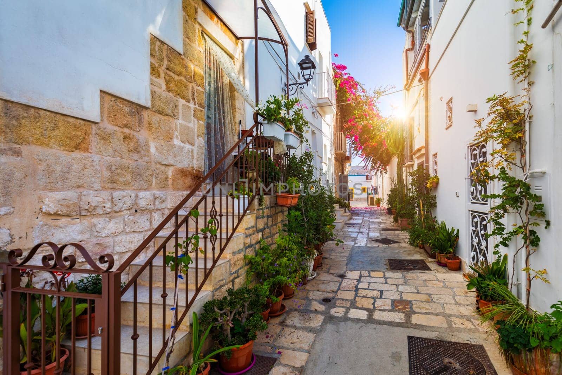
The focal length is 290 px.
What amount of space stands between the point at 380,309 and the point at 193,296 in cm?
232

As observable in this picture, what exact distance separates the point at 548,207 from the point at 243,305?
2809mm

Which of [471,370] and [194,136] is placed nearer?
[471,370]

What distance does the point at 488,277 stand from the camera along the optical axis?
3291 mm

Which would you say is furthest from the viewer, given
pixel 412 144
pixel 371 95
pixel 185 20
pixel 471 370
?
pixel 371 95

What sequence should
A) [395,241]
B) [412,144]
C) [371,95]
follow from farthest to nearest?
[371,95] → [412,144] → [395,241]

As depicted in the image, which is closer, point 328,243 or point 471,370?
point 471,370

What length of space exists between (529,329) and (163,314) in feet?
8.96

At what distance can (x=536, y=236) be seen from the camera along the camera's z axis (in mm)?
2674

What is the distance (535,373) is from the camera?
2.06m

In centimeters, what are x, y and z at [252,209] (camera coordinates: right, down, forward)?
(-35, 27, 348)

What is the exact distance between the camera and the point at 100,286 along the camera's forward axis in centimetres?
231

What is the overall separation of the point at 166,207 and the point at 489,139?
12.2ft

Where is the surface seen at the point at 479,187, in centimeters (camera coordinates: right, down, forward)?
(291, 0, 418)

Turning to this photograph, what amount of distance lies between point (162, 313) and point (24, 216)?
1197mm

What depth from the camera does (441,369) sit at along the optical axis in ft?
7.64

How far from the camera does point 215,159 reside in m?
4.54

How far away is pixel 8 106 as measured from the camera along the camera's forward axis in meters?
1.91

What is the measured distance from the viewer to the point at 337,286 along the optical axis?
14.2ft

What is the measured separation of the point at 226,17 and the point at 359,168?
41078mm

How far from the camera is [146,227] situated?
9.98ft

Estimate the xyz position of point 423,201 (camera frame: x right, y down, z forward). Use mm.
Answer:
(3464, 341, 6918)

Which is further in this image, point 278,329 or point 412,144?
point 412,144
